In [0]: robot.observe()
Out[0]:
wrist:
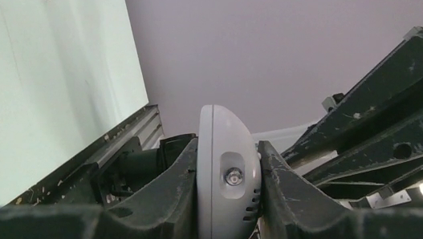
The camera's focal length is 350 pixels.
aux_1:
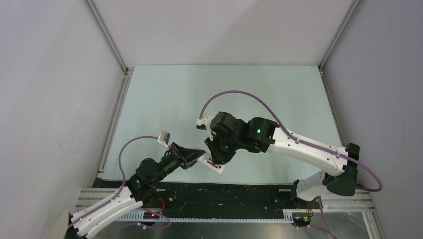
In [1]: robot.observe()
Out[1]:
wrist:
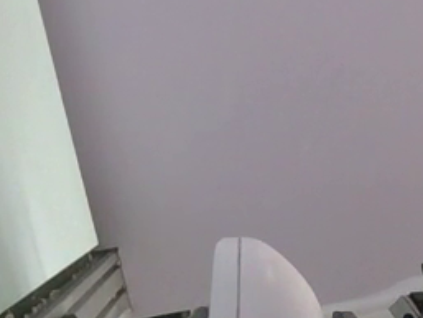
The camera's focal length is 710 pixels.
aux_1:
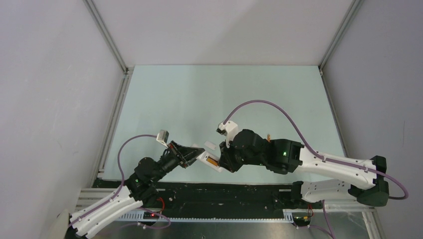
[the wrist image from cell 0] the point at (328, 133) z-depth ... 188 mm
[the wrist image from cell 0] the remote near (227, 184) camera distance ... 99 mm
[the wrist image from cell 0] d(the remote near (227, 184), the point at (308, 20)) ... 744 mm
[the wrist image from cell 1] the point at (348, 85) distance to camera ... 797 mm
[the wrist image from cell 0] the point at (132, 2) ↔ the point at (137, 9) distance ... 20 mm
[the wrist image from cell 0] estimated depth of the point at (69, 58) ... 461 mm
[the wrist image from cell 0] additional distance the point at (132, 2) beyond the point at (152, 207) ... 702 mm
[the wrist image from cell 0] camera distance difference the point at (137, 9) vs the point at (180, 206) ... 702 mm
